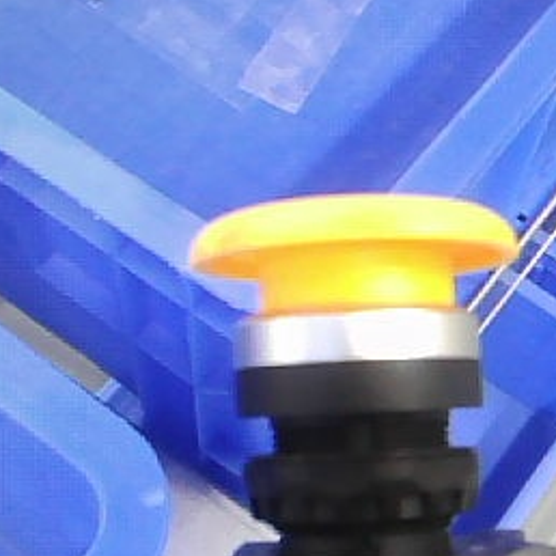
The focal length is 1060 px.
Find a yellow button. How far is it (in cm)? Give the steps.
Position in the image: (335, 253)
Edge pixels: (190, 258), (515, 246)
Size in the image = √((515 − 190)² + (258 − 246)²) = 325 px
Physical size ≈ 3.8 cm
Depth = focal length × physical size ÷ size in the image = 1060 × 3.8 ÷ 325 = 12.4 cm
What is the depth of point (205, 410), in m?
0.344
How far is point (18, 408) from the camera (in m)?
0.238
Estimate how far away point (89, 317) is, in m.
0.345
